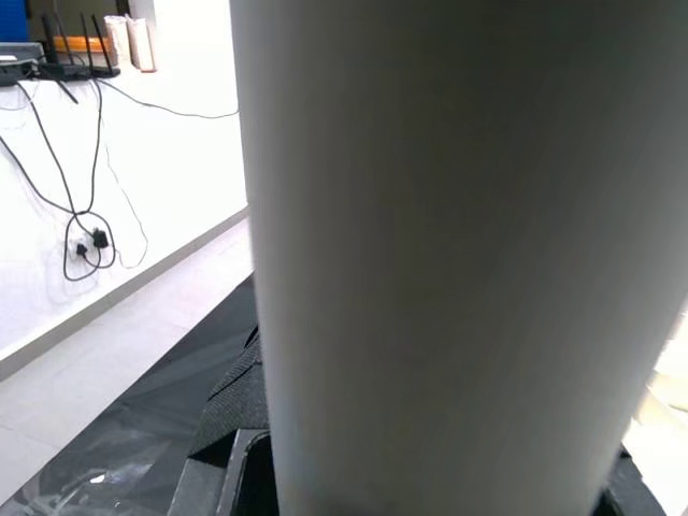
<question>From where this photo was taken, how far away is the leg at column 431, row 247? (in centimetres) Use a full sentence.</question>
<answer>The leg at column 431, row 247 lies at roughly 4.7 centimetres from the camera.</answer>
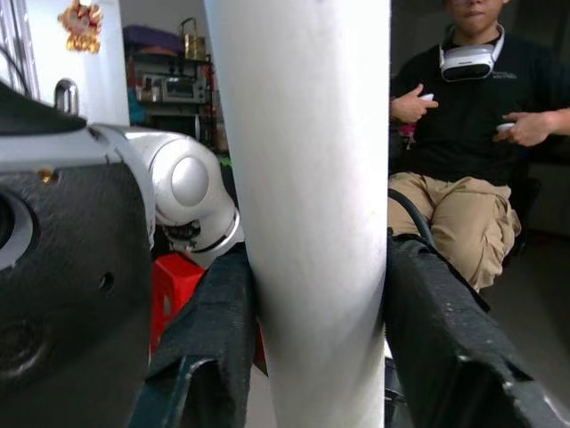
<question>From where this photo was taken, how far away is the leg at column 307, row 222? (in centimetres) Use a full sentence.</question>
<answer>The leg at column 307, row 222 lies at roughly 7.1 centimetres from the camera.</answer>
